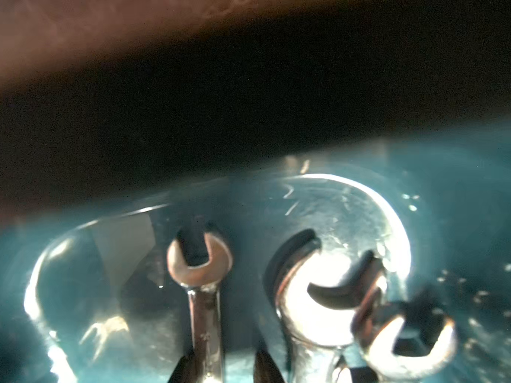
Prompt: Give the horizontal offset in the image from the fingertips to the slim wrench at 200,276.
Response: 0.8 cm to the left

